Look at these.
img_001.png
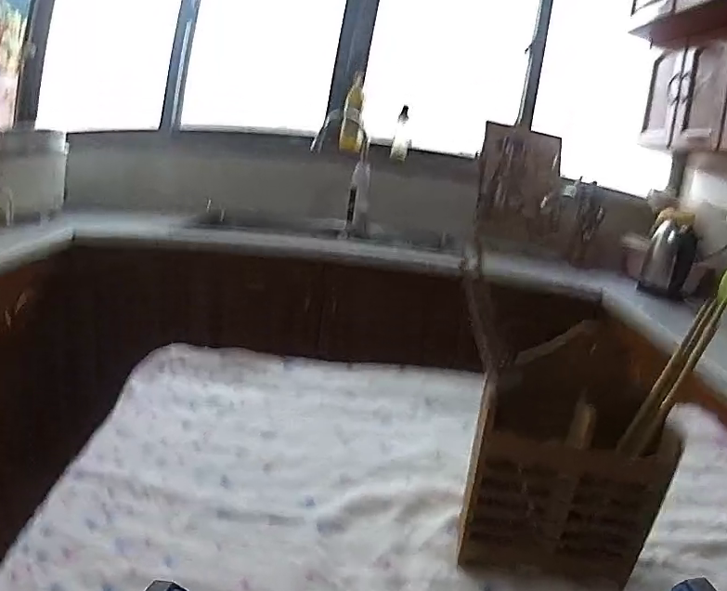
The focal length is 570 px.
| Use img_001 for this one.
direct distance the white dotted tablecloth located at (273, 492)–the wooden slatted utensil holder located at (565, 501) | 246 millimeters. |
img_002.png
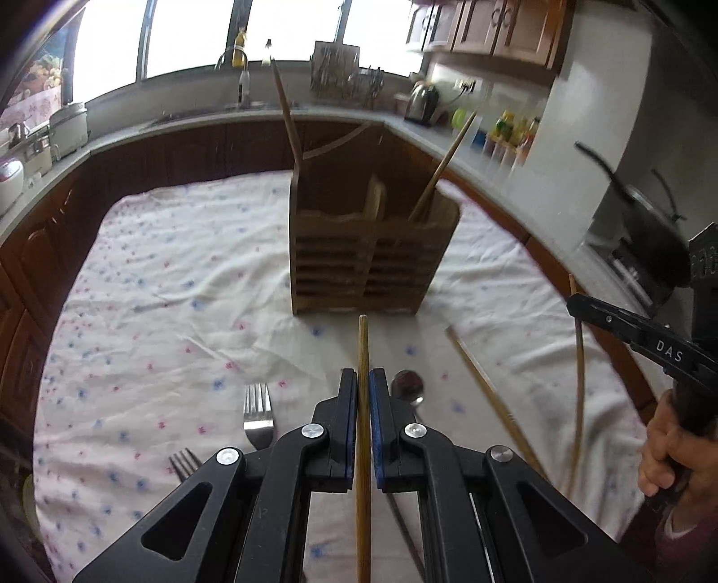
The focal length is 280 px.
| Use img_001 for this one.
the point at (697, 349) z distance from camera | 393 millimeters. |
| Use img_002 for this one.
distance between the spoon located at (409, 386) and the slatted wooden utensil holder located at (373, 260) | 117 millimeters. |
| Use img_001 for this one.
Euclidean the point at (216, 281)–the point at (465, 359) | 681 millimeters. |
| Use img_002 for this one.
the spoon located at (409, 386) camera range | 234 millimeters. |
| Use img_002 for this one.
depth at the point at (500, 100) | 988 millimeters. |
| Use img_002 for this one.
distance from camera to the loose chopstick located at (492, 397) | 252 millimeters. |
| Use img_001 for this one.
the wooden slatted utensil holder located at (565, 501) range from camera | 372 millimeters. |
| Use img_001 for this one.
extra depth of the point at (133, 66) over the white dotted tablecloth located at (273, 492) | 1564 millimeters. |
